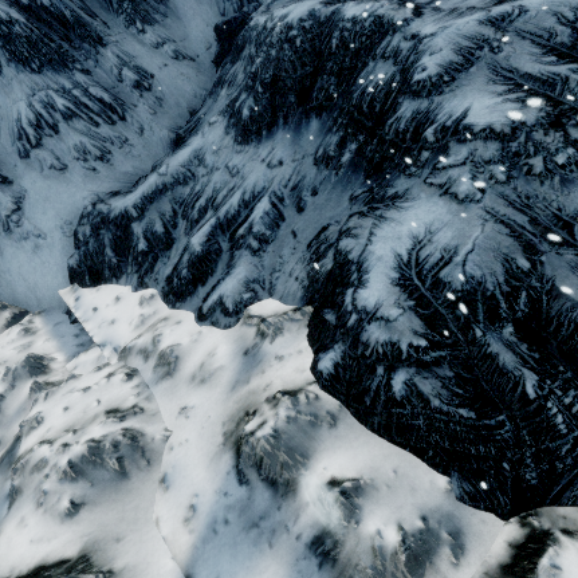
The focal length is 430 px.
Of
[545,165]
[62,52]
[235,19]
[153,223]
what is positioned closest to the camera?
[545,165]

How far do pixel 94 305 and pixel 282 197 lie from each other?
5657mm

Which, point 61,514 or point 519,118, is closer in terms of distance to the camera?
point 519,118

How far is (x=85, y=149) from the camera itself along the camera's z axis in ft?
44.5

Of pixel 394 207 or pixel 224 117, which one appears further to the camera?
pixel 224 117

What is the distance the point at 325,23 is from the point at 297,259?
535cm

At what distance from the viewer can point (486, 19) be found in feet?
22.1

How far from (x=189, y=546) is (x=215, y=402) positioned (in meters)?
2.01

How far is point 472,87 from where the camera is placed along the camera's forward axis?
623 centimetres

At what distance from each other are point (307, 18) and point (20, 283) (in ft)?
34.8

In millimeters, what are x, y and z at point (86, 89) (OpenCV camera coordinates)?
(-6221, -6212, 13597)

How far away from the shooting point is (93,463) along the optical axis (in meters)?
6.96

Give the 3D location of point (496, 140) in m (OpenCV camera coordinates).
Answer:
(2.81, -2.01, 5.56)

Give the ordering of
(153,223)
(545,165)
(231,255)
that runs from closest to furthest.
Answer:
1. (545,165)
2. (231,255)
3. (153,223)

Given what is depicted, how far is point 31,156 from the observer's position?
1353cm

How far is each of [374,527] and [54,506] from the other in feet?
15.9

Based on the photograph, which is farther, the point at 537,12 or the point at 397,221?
the point at 537,12

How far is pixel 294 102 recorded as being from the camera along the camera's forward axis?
9.52 metres

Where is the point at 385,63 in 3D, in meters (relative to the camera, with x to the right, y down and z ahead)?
(1.81, -4.19, 7.76)

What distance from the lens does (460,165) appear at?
579cm

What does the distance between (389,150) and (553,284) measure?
3.52 metres

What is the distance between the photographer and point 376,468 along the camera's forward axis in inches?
202

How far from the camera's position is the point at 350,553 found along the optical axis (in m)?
4.68
